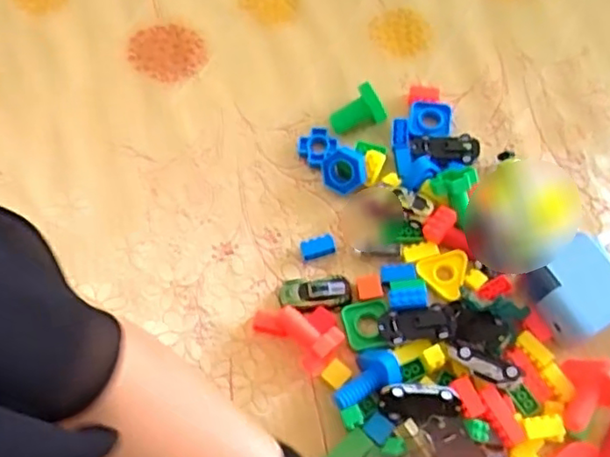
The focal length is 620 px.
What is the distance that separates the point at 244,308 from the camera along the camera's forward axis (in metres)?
0.580

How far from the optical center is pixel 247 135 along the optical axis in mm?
655

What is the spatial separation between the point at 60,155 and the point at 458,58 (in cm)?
43.9

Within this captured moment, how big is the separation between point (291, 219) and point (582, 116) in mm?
322

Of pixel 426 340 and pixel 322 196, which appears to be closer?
pixel 426 340

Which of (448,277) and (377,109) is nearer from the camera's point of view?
(448,277)

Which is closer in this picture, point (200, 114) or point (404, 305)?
point (404, 305)

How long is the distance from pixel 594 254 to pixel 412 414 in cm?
20.5

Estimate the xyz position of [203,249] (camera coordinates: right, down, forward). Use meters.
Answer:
(-0.098, 0.020, 0.599)

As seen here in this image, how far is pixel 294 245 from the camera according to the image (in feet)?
1.991

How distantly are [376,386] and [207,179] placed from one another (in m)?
0.269

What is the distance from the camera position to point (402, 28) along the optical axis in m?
0.708

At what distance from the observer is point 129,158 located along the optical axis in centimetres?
64.8

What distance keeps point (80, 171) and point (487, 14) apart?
48.3 cm

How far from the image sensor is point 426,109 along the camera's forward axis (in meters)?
0.645

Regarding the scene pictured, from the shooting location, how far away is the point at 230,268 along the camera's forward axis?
593mm

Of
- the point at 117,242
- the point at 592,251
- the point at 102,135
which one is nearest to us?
the point at 592,251

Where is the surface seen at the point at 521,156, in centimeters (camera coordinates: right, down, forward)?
(21.5, -7.2, 61.6)

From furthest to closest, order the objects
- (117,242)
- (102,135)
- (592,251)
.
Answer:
(102,135), (117,242), (592,251)

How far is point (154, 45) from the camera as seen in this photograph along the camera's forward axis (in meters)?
0.698

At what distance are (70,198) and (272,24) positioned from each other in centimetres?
30.1

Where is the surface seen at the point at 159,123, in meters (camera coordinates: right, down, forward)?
(-0.155, -0.112, 0.664)

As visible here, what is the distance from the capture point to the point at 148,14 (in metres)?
0.727
